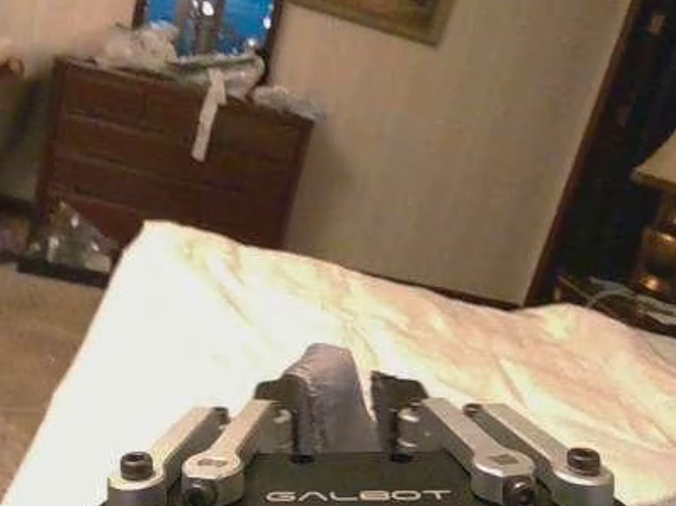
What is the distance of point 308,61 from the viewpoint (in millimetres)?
3522

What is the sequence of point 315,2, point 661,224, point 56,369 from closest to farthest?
point 56,369 < point 661,224 < point 315,2

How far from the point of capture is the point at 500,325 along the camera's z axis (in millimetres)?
1773

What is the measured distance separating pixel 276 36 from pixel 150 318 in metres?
2.603

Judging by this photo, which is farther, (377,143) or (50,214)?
(377,143)

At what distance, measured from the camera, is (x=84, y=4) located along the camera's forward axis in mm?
3243

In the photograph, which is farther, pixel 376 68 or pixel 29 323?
pixel 376 68

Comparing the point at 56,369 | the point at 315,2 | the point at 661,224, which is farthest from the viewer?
the point at 315,2

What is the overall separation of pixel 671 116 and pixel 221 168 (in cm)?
231.6

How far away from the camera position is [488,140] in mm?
3829

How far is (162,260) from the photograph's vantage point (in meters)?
1.421

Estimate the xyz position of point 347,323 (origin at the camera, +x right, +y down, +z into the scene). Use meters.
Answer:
(0.018, 0.145, 1.386)

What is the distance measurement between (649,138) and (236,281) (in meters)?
2.945

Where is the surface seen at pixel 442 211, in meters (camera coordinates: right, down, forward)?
(0.600, -0.242, 3.907)

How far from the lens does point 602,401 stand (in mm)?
1375

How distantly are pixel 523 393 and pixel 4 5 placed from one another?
3.117m

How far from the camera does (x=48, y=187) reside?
9.821ft

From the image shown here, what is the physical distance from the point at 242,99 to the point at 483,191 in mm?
1575

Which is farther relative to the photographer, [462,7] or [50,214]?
[462,7]

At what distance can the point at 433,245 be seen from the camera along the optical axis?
3959 millimetres

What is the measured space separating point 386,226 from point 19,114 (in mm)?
2031

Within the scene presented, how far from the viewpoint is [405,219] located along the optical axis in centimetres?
388.5

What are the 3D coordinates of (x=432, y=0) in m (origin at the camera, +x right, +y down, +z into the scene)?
(0.496, -1.336, 3.540)
